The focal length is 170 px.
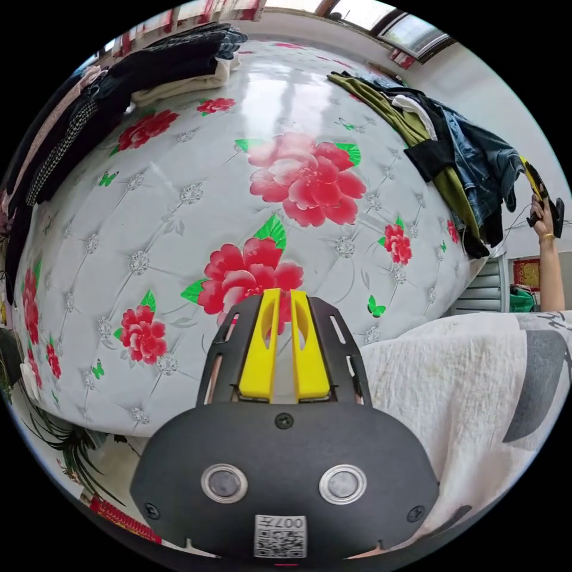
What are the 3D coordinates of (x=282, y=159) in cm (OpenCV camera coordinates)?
(-0.9, -19.1, 20.0)

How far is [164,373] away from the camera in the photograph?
0.520 ft

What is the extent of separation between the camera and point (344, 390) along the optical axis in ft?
0.197

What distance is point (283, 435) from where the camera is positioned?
0.136 ft

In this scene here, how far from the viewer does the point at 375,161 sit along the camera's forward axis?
0.241 meters

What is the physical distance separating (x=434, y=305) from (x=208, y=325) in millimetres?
392

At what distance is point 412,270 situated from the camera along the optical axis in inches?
9.68

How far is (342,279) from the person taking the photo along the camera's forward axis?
0.702 feet

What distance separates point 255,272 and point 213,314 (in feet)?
0.225

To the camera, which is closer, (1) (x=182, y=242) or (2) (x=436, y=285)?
(1) (x=182, y=242)

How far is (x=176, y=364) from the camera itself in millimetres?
164

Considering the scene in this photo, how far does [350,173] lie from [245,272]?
23.1cm

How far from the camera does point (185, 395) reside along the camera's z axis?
0.532 feet

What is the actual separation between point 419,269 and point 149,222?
434 mm

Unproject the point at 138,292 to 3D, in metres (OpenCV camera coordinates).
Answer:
(-0.185, 0.003, 0.156)

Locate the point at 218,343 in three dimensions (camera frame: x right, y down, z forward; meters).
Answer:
(-0.035, 0.027, 0.077)

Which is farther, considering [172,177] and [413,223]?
[413,223]

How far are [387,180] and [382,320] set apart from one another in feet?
0.857

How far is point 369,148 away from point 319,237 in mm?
253

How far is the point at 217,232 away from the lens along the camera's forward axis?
0.594 feet

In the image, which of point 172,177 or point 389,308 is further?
point 389,308
